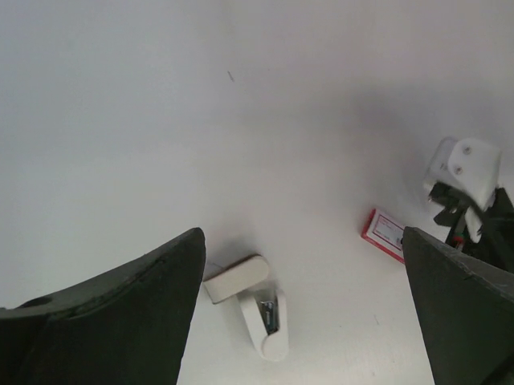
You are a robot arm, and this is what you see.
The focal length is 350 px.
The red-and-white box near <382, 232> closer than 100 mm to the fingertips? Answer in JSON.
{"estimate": false}
